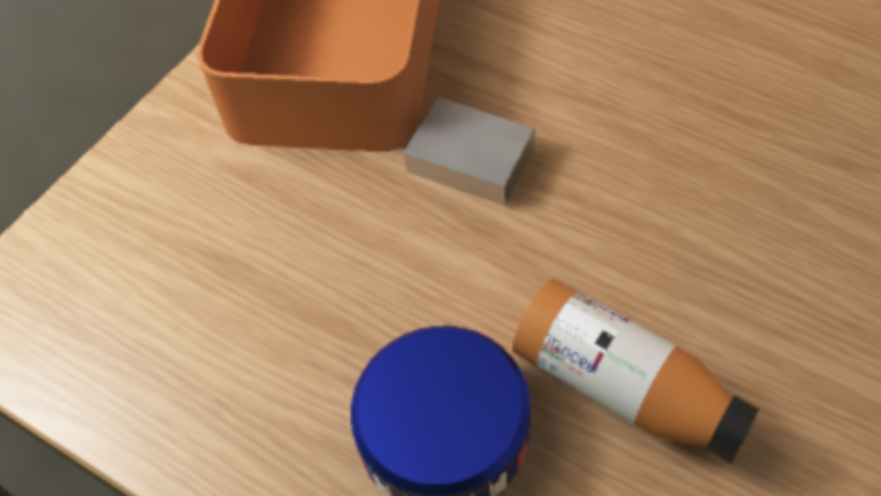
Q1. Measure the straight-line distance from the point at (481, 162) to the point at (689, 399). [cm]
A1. 18.2 centimetres.

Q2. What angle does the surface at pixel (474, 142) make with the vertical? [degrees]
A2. 90°.

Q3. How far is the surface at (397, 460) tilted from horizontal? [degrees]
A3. 1°.

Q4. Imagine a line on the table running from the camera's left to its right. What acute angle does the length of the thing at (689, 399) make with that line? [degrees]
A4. 36°.

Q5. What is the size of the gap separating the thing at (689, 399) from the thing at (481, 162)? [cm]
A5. 7.0 centimetres.

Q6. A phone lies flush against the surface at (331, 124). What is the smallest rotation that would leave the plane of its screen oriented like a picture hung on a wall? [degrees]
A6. 0°.

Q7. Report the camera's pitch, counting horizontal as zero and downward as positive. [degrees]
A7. 58°.

